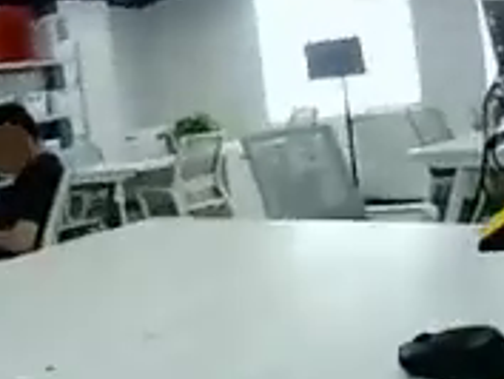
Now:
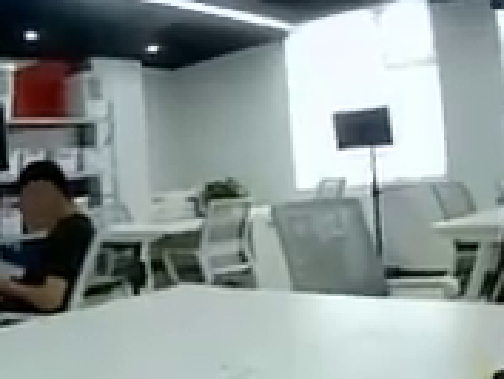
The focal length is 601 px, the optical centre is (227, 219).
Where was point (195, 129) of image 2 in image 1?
[164, 66]
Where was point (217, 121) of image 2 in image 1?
[186, 57]
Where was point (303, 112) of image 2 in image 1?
[272, 44]
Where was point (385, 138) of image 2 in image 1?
[357, 67]
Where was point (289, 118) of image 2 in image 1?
[258, 50]
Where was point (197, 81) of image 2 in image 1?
[165, 18]
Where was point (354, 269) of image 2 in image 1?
[330, 198]
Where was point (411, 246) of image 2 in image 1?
[387, 174]
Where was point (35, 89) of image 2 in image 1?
[0, 35]
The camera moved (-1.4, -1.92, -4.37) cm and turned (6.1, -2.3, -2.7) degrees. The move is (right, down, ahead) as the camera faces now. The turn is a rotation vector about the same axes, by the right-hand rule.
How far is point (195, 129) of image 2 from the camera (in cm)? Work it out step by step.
In image 1: (164, 66)
Lens distortion: small
Without the rotation = (164, 66) rotated by (-6.1, 2.3, 2.7) degrees = (195, 131)
Parallax in y = 131 - 129 = 2 px, too small to triangulate
Depth by eye ~ 655.1 cm
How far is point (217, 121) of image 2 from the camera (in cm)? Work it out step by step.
In image 1: (186, 57)
Lens distortion: too large to triangulate
Depth by eye ~ 637.6 cm
